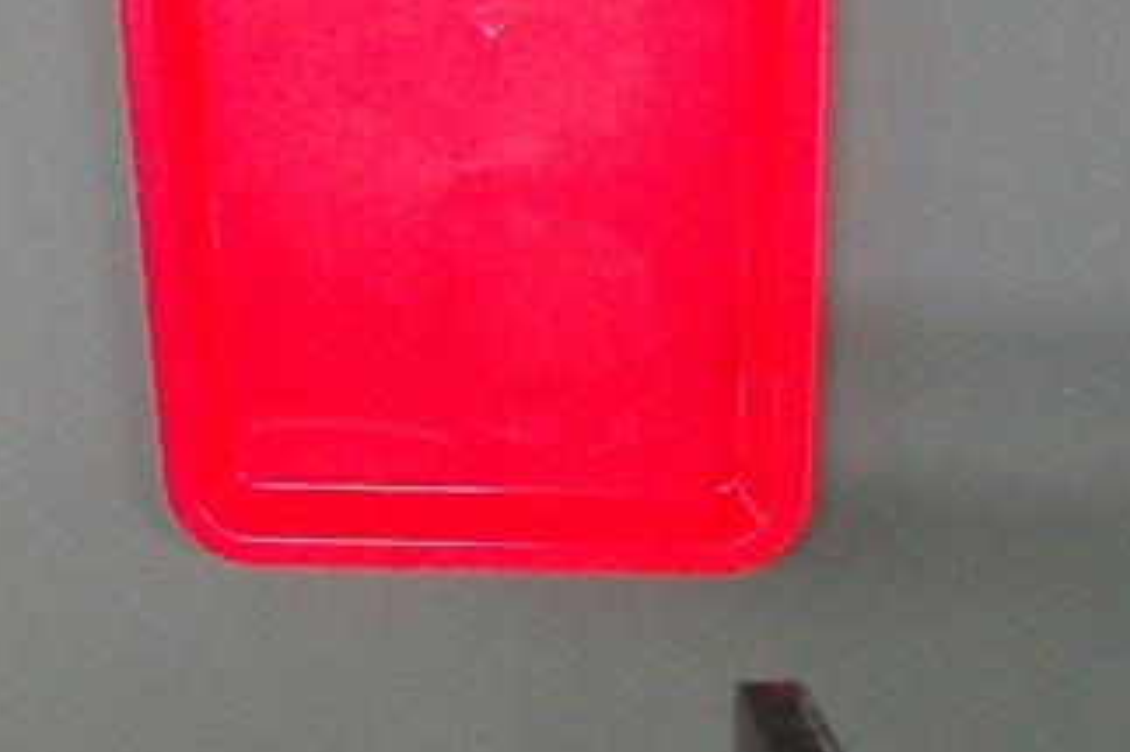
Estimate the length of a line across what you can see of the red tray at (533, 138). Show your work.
True span ≈ 26.7 cm
Edges: (134, 138), (820, 138)
Span in pixels = 820 - 134 = 686 px
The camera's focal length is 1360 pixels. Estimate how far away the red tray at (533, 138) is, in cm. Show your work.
Depth = focal length · true span / span in pixels = 1360 · 26.7 / 686 = 52.9 cm
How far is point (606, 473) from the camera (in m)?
0.574
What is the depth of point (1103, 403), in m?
0.543
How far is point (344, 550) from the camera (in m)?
0.572
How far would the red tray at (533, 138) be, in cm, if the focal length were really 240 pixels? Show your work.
Depth = focal length · true span / span in pixels = 240 · 26.7 / 686 = 9.3 cm
